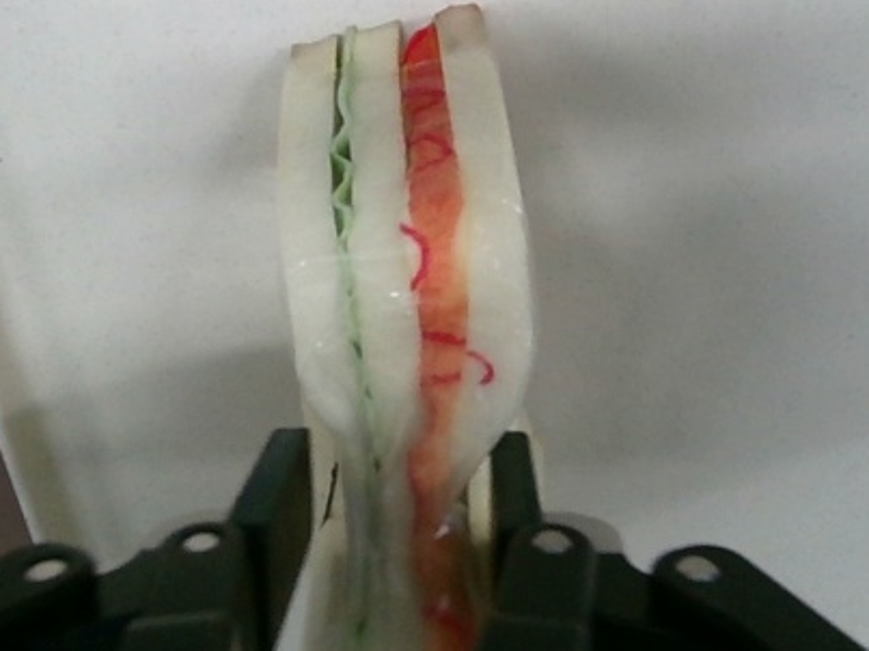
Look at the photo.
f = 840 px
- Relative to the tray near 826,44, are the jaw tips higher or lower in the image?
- Lower.
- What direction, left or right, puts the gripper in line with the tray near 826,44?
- Right.
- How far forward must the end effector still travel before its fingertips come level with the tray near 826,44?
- Around 6.2 centimeters.
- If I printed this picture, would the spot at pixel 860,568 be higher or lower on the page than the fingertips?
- Lower.
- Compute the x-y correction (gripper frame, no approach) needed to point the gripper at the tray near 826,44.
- 10.4 centimeters right, then 8.4 centimeters up.
